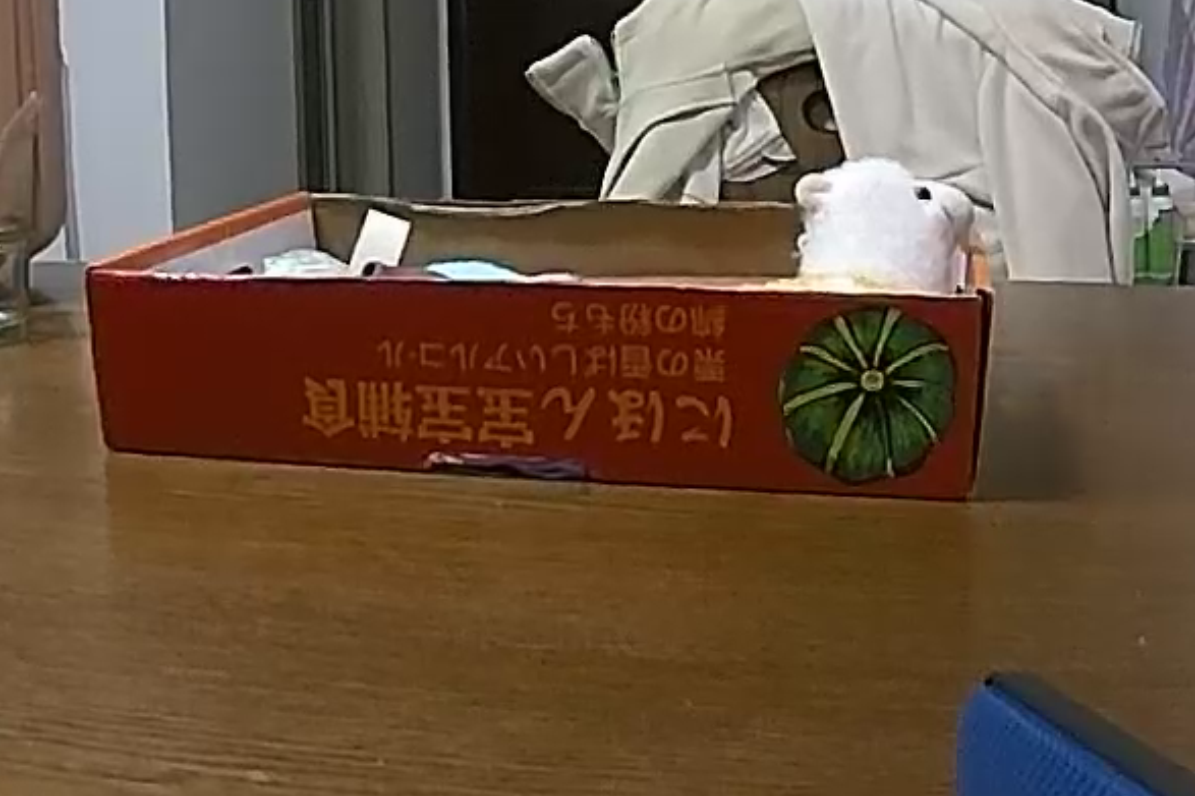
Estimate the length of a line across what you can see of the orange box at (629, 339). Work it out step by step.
Real size ≈ 32.6 cm
Edges: (88, 308), (986, 361)
Size in pixels = √((986 − 88)² + (361 − 308)²) = 900 px
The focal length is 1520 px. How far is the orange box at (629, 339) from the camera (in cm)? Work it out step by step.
Distance from the camera = focal length × real size / size in pixels = 1520 × 32.6 / 900 = 55.1 cm
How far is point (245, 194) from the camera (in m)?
3.60
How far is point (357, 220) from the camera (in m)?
0.77
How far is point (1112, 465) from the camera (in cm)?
52.6
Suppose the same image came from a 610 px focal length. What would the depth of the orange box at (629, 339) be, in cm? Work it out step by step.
Distance from the camera = focal length × real size / size in pixels = 610 × 32.6 / 900 = 22.1 cm
